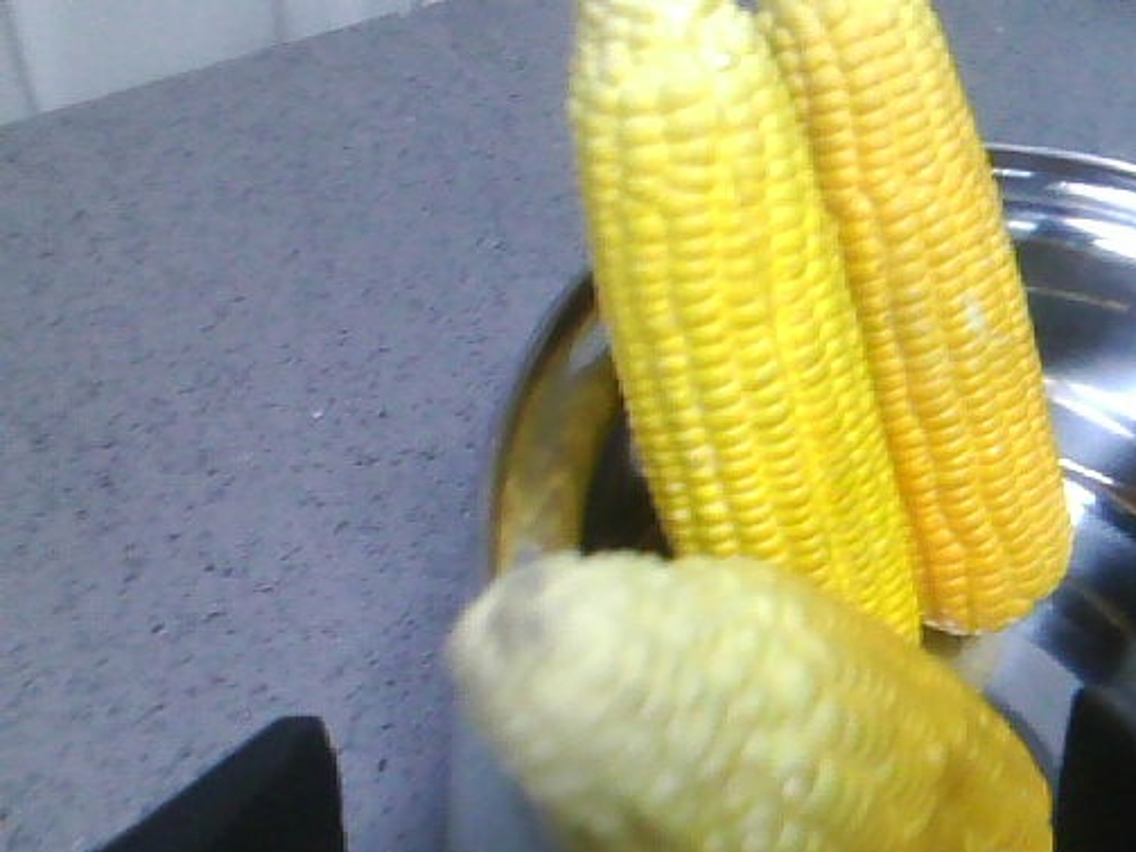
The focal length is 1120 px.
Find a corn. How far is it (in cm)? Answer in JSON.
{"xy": [739, 362], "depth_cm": 20.5}
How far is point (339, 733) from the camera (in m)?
0.310
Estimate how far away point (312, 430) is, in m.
0.376
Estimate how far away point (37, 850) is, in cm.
28.0
